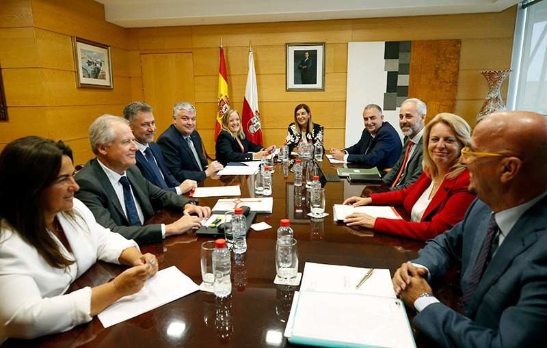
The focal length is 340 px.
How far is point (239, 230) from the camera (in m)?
1.486
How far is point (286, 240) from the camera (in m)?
1.232
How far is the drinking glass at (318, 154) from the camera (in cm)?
400.4
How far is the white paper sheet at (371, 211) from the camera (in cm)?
195.1
